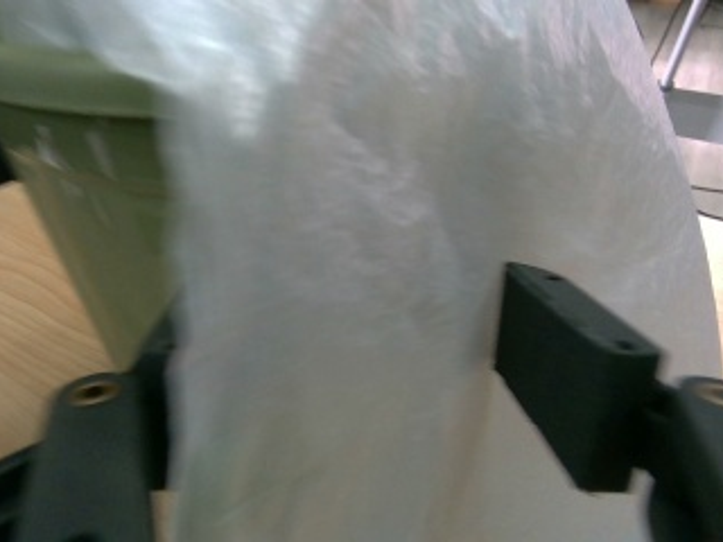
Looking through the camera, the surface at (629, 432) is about 77 mm away.
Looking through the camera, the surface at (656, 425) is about 72 mm away.
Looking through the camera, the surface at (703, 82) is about 3008 mm away.
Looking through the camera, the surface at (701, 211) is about 1778 mm away.
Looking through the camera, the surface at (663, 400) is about 75 mm away.
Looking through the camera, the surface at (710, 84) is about 2956 mm away.
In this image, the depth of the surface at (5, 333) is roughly 302 mm.
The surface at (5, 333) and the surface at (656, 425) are 357 mm apart.
